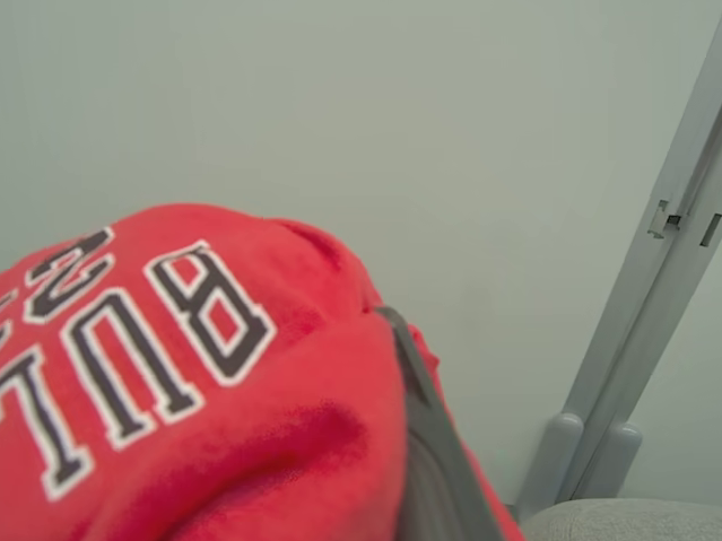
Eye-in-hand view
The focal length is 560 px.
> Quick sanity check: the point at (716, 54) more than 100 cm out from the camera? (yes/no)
no
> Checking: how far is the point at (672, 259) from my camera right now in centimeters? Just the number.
59.4
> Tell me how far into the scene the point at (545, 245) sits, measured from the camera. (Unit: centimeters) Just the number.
60.6
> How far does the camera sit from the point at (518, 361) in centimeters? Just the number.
65.5
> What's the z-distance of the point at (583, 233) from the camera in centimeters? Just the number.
59.8
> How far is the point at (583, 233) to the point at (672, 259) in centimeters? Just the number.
9.8
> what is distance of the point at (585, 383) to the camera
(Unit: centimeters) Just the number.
65.6
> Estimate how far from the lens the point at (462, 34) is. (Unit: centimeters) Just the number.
54.4
